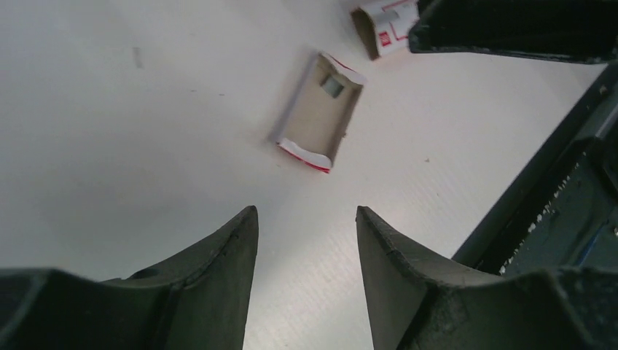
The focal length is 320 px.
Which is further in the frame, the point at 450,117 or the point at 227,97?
the point at 450,117

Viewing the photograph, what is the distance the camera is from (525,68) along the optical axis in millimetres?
303

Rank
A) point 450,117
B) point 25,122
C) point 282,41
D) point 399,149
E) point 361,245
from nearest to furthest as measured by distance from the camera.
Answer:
point 361,245 < point 25,122 < point 282,41 < point 399,149 < point 450,117

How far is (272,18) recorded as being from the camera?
21.1cm

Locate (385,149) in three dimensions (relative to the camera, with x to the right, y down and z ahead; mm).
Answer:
(54, -20, 230)

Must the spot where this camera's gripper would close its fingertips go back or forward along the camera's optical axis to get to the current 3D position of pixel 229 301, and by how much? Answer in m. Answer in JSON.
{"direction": "back", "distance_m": 0.057}

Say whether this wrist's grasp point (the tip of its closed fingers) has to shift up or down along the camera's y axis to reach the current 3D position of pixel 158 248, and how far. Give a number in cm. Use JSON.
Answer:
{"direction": "down", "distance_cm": 2.0}

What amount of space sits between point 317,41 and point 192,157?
0.12 meters

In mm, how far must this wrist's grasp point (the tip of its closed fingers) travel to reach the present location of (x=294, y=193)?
51

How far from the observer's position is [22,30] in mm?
158

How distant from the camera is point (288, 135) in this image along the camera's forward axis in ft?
0.67

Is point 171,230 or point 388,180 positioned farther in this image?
point 388,180

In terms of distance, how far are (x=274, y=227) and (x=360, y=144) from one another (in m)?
0.08

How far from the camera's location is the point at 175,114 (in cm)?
18.0

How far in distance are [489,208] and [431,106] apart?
9.8 centimetres

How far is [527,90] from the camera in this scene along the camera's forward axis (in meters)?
0.30

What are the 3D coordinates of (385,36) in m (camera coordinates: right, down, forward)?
(0.054, -0.103, 0.227)

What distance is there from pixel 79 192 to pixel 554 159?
0.40 meters

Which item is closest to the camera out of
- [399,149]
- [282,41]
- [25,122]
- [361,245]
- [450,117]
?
[361,245]

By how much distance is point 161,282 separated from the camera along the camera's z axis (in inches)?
2.55

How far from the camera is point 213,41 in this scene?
0.635 feet

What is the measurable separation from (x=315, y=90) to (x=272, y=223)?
94 millimetres

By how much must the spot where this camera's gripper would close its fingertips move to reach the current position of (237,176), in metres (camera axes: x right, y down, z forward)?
(-0.042, -0.018, 0.039)

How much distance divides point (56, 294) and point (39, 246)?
15.4 centimetres

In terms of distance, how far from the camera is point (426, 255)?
0.290ft

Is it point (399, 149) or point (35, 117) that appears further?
point (399, 149)

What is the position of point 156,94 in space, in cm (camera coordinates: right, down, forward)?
(-8.8, -4.7, 17.7)
